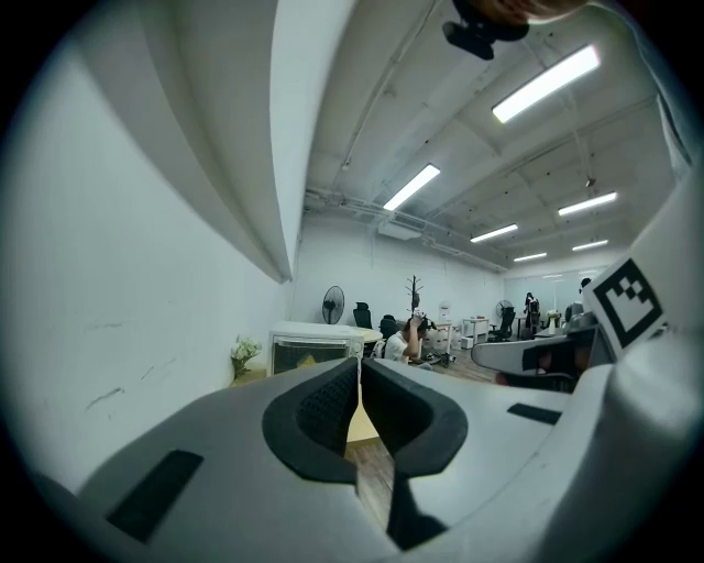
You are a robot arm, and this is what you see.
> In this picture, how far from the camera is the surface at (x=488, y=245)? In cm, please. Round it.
Approx. 463 cm
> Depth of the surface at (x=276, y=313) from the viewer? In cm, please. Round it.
Approx. 208 cm
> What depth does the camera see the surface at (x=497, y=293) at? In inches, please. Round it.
Approx. 202 in
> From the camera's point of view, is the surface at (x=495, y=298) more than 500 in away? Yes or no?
No
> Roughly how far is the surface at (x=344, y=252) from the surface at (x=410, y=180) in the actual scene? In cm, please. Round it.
Approx. 208 cm
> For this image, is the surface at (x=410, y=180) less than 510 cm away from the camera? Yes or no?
Yes
